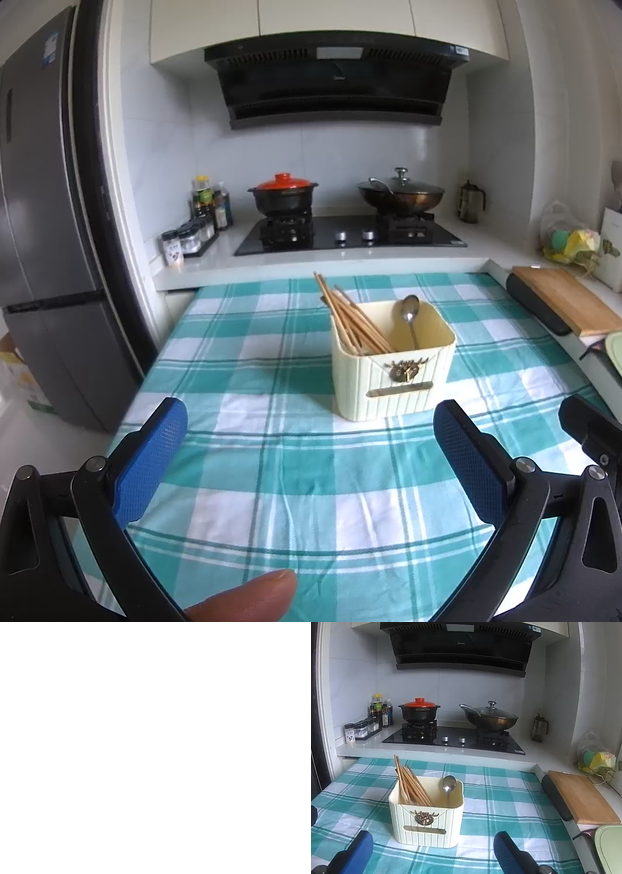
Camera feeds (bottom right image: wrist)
Which of the two, the surface at [576, 713] or the metal spoon seen at [449, 787], is further from the camera? -> The surface at [576, 713]
Pick the farther one: the cream ribbed utensil holder seen at [427, 823] or the surface at [559, 794]. -> The surface at [559, 794]
Distance of the surface at [557, 766] from the lens? -> Approx. 829 millimeters
